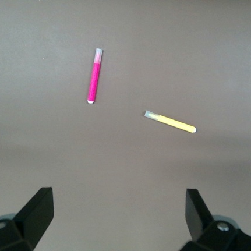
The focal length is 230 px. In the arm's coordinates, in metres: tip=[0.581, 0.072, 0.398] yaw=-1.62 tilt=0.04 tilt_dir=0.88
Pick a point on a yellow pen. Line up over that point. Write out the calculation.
Yellow pen: pixel (171, 122)
Going straight down, the gripper lands at: (136, 120)
Error right in the image ≈ 0.085 m
Error up in the image ≈ -0.004 m
Image right, in the arm's axes = (cos(yaw), sin(yaw)) = (cos(-1.62), sin(-1.62)) = (-0.049, -0.999)
Image up, in the arm's axes = (-sin(yaw), cos(yaw)) = (0.999, -0.049)
Move = error right × image right + error up × image up = 0.085 × (-0.049, -0.999) + (-0.004) × (0.999, -0.049) = (-0.008, -0.085) m
Target = tip + move = (0.581, 0.072) + (-0.008, -0.085) = (0.573, -0.013) m
Length of the move = √((-0.008)² + (-0.085)²) = 0.085 m
Lined up to begin with (within 0.02 m)? 0.085 ≥ 0.02, so no
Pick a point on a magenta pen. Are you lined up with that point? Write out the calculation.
Magenta pen: pixel (93, 76)
Going straight down, the gripper lands at: (136, 120)
Error right in the image ≈ -0.101 m
Error up in the image ≈ 0.112 m
Image right, in the arm's axes = (cos(yaw), sin(yaw)) = (cos(-1.62), sin(-1.62)) = (-0.049, -0.999)
Image up, in the arm's axes = (-sin(yaw), cos(yaw)) = (0.999, -0.049)
Move = error right × image right + error up × image up = -0.101 × (-0.049, -0.999) + 0.112 × (0.999, -0.049) = (0.117, 0.095) m
Target = tip + move = (0.581, 0.072) + (0.117, 0.095) = (0.698, 0.167) m
Length of the move = √(0.117² + 0.095²) = 0.151 m
Lined up (within 0.02 m)? 0.151 ≥ 0.02, so no
